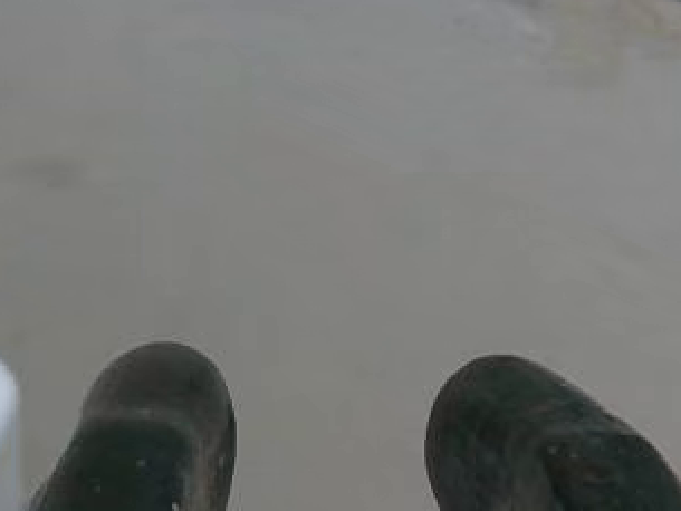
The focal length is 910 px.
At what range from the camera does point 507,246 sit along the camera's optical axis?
1.600 feet

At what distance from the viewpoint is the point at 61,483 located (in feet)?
0.22

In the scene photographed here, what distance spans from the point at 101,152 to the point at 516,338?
0.25 m

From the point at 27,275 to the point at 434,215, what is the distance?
0.22 metres

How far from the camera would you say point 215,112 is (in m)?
0.45

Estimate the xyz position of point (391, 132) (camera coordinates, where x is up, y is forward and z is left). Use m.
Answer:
(0.060, 0.457, -0.024)

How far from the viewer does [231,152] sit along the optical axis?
45.9 cm

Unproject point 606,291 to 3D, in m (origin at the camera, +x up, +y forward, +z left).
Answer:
(-0.020, 0.501, -0.142)

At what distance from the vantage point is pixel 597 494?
71 mm

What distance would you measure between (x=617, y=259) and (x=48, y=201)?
0.30 metres

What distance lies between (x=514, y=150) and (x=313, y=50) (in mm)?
112

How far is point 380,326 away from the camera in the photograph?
19.98 inches

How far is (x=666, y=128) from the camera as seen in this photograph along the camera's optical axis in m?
0.46

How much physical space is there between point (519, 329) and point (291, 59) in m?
0.20

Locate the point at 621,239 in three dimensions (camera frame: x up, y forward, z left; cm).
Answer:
(0.7, 48.8, -14.6)

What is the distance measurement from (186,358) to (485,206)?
1.289 feet

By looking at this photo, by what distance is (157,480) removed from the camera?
0.222 feet

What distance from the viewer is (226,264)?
19.17 inches
